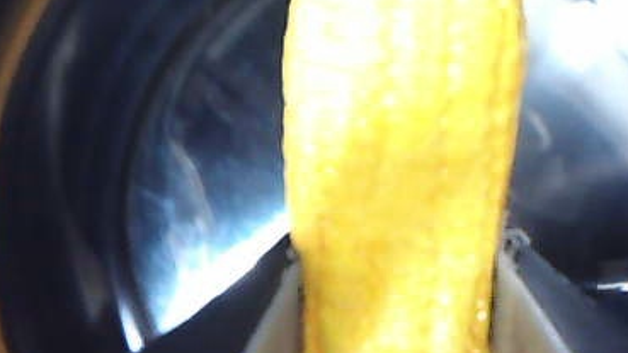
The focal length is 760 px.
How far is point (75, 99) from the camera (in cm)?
17.4
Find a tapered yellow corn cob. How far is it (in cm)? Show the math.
Position in the image: (402, 123)
Edges: (282, 132), (514, 139)
Size in pixels = √((514 - 282)² + (139 - 132)²) = 232 px
Actual size ≈ 3.4 cm
Depth = focal length × actual size / size in pixels = 760 × 3.4 / 232 = 11.1 cm
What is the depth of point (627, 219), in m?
0.190
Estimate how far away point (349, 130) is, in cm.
10.8
